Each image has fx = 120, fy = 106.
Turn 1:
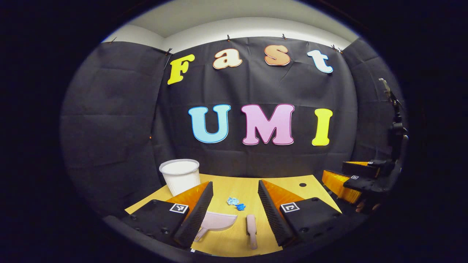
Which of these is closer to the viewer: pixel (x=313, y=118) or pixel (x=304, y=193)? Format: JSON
{"answer": "pixel (x=304, y=193)"}
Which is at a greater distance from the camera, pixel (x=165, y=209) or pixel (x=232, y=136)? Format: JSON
{"answer": "pixel (x=232, y=136)"}
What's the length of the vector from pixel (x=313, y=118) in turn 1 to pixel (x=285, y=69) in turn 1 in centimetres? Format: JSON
{"answer_cm": 38.0}
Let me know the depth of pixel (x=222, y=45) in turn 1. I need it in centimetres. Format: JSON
{"answer_cm": 59.1}
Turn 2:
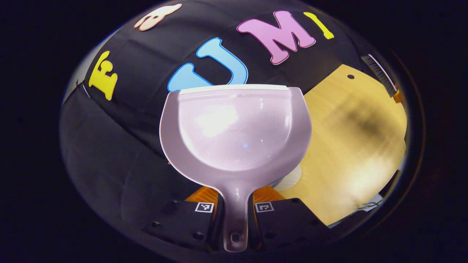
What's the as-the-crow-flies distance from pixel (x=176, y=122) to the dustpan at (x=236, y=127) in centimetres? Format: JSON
{"answer_cm": 8.4}
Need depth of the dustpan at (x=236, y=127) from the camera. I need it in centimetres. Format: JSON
{"answer_cm": 15.6}
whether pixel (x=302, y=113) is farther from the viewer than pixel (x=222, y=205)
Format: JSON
{"answer": true}
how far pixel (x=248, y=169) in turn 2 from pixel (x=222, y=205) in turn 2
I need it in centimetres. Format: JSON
{"answer_cm": 6.7}
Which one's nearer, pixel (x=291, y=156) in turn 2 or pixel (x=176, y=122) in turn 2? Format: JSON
{"answer": "pixel (x=291, y=156) in turn 2"}
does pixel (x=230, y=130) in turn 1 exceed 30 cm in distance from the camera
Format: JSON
{"answer": true}
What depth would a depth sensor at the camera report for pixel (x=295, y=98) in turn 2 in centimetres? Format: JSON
{"answer_cm": 14.6}
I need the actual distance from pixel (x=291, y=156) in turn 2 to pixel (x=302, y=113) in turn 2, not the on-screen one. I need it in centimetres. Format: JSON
{"answer_cm": 6.8}
